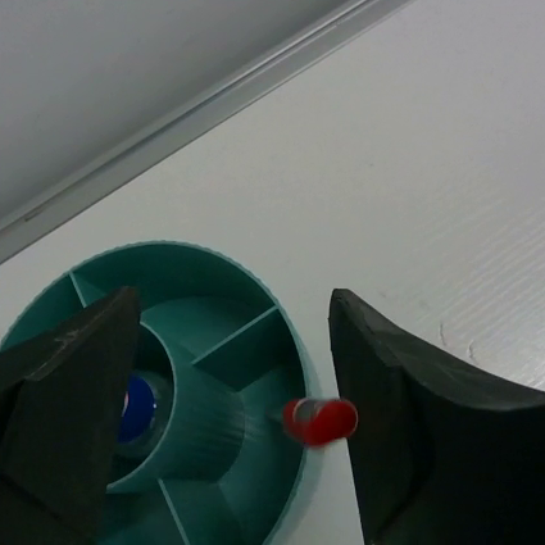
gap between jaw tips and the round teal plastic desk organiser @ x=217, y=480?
12.7 cm.
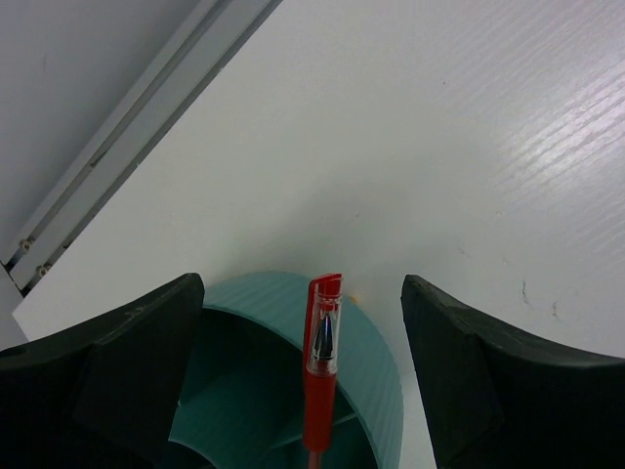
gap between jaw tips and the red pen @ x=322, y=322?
2.6 cm.
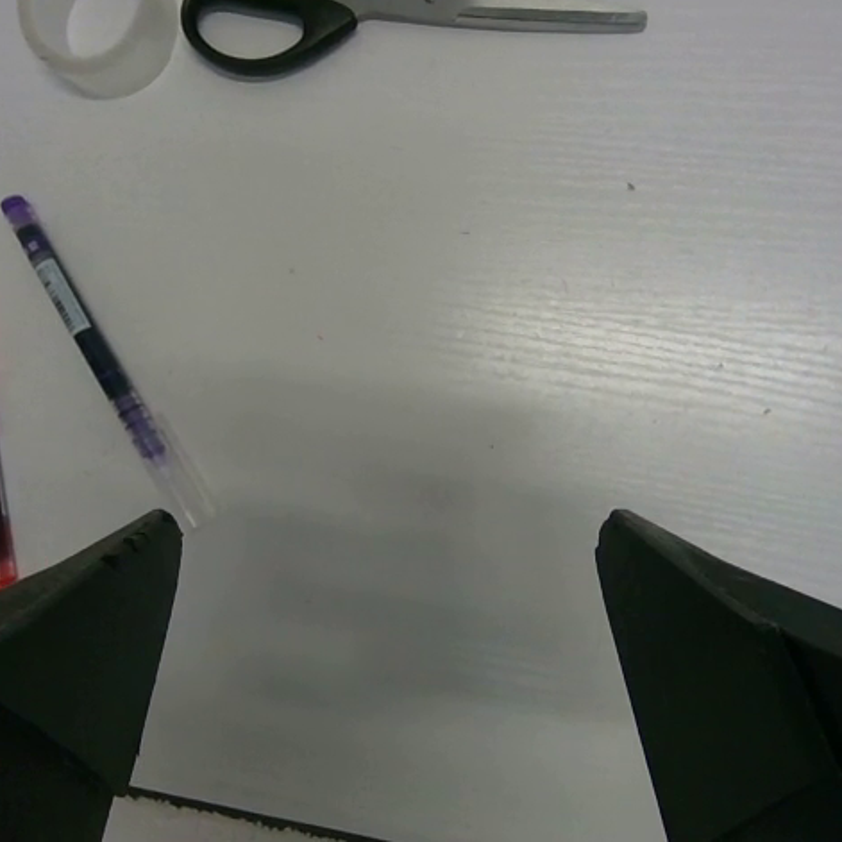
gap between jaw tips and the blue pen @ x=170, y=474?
13.4 cm.
